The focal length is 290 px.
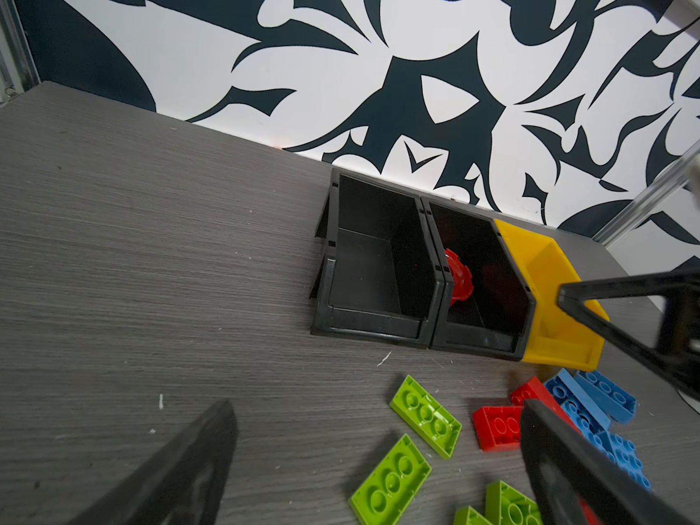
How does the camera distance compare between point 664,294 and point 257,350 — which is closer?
point 664,294

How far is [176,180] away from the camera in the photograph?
0.380m

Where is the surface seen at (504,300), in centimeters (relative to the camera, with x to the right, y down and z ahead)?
(19.2, 4.4, 35.0)

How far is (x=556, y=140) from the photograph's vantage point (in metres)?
0.561

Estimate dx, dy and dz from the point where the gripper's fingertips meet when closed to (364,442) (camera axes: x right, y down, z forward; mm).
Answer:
(6, 94, 156)

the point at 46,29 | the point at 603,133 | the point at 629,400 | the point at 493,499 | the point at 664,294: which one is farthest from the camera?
the point at 603,133

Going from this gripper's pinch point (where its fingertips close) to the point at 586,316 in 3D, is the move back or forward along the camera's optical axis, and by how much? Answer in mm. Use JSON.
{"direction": "forward", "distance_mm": 92}

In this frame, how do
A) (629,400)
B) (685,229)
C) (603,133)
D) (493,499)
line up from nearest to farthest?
(493,499) < (629,400) < (603,133) < (685,229)

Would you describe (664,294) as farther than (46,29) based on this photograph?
No

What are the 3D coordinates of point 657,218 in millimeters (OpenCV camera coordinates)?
(743, -98, 644)

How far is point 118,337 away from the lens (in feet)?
0.817

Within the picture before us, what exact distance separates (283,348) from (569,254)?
0.669 m

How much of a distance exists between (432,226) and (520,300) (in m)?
0.129

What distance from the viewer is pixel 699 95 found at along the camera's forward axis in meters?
0.506

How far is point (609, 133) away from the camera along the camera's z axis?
0.553m

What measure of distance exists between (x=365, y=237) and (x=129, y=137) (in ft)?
1.095

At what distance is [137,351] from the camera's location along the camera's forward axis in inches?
9.72

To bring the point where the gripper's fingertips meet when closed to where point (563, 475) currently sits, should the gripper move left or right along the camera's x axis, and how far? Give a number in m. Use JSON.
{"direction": "right", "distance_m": 0.047}

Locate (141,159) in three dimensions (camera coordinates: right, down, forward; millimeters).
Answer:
(-257, -120, 385)

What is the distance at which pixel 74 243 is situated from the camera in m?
0.288

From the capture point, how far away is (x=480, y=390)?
318 mm

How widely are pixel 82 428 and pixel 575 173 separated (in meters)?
0.840

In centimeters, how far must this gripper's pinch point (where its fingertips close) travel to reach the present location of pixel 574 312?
17.7

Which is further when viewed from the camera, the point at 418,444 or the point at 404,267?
the point at 404,267

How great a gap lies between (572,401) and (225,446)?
378 mm

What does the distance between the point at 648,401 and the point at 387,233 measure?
0.439m

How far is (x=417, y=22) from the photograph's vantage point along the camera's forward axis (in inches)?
16.67
